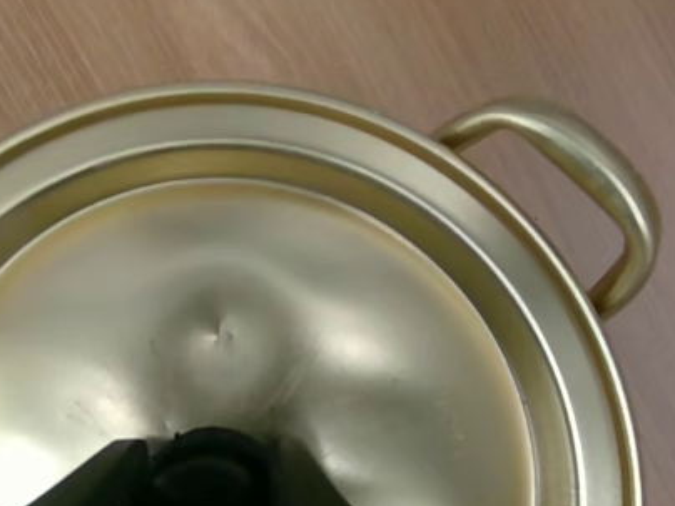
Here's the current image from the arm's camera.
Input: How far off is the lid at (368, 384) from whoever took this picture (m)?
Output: Looks like 0.139 m.
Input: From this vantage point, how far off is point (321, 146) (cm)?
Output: 13.6 cm.
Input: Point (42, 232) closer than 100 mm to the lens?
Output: No
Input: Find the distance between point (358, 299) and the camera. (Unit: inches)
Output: Somewhere near 5.5 in.
